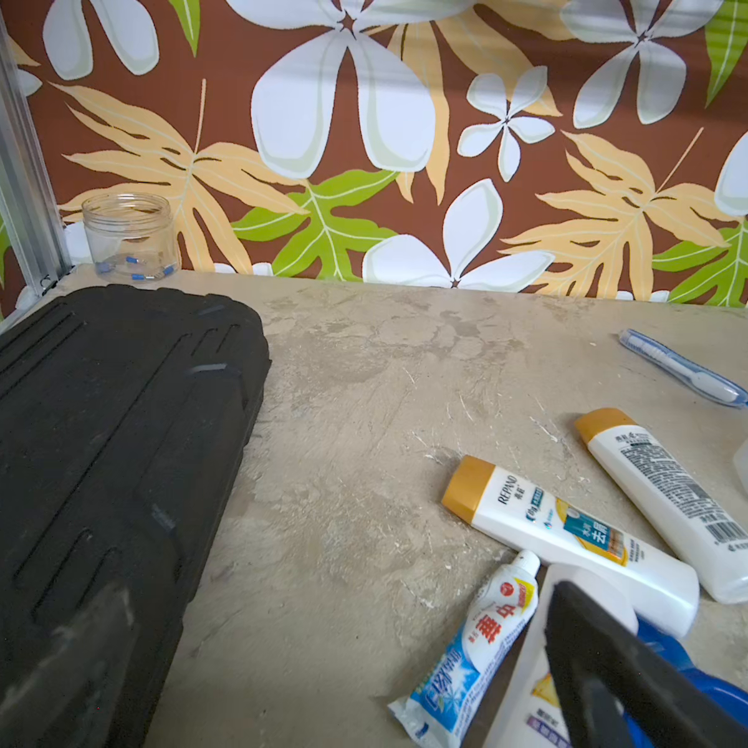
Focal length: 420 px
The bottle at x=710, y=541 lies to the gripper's right.
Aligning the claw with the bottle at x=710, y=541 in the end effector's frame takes 19.2 centimeters to the right and 8.4 centimeters down.
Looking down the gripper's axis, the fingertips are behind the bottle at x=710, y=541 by 9.4 centimeters.
